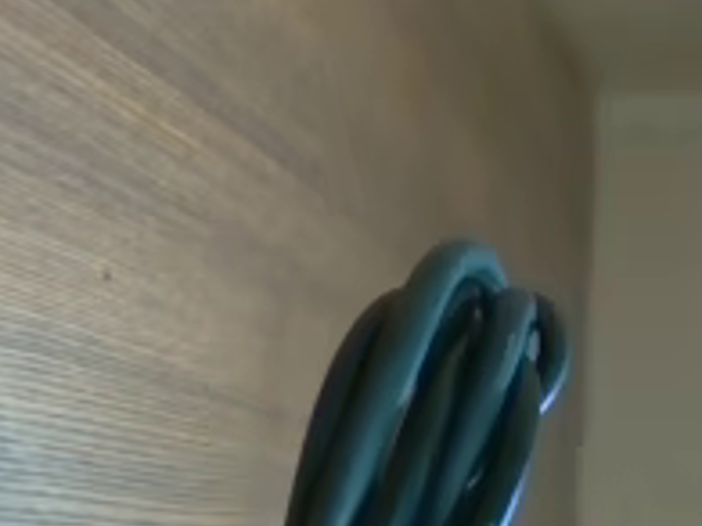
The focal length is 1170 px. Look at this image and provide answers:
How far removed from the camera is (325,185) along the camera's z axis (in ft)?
1.675

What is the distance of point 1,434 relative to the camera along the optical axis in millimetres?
313

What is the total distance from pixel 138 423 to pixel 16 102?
0.108 m

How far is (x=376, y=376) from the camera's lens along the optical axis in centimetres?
9.4

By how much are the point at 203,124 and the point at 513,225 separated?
1.286 ft

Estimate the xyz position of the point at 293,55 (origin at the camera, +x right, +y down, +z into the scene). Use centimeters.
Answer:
(-2.4, -8.2, 48.5)

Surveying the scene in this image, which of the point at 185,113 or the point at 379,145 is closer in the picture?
the point at 185,113

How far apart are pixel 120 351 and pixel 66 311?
0.030 meters

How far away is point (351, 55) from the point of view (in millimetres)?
539

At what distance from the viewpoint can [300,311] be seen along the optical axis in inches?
19.06

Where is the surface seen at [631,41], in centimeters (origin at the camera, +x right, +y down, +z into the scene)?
(21.1, -16.5, 91.3)

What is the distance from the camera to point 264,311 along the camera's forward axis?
45.7 centimetres

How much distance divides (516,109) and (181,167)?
0.424 metres

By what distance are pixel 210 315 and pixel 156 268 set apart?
0.125 feet

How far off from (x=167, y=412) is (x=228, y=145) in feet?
0.343

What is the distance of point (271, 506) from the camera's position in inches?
17.87

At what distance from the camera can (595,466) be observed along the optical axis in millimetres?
958

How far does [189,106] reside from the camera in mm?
409

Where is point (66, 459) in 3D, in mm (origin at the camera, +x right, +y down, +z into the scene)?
(-84, 58, 337)
